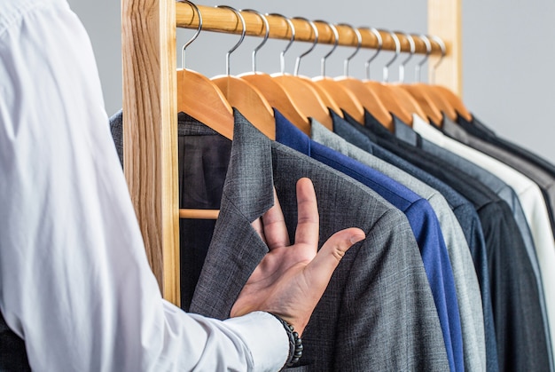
foreground pick, point (11, 130) vs the hanger hook seen at (240, 39) = Point (11, 130)
Euclidean the jacket lapel seen at (236, 222)–the hanger hook seen at (240, 39) = 1 foot
larger camera distance point (332, 35) or point (357, 206) = Point (332, 35)
